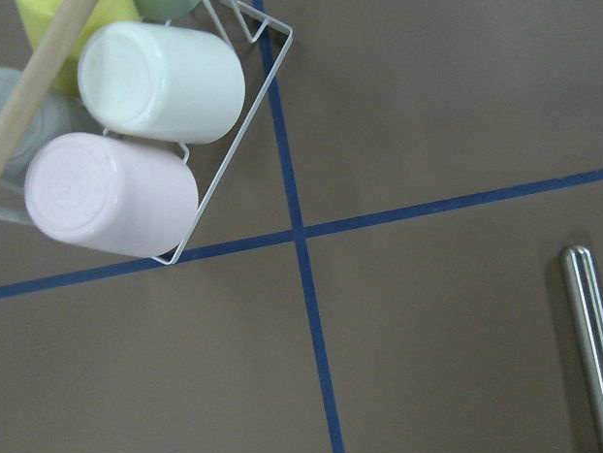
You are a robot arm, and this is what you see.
1. Find the distance between the point at (42, 222) and the camera.
Approximately 0.238 m
2. Does the point at (581, 415) sit beyond the 0.8 m mark from the camera?
No
3. In this picture, how far from the camera is the point at (151, 205)?
Approximately 0.260 m
4. Measure the straight-line distance from the point at (322, 26) to the point at (581, 415).
Approximately 0.408 m
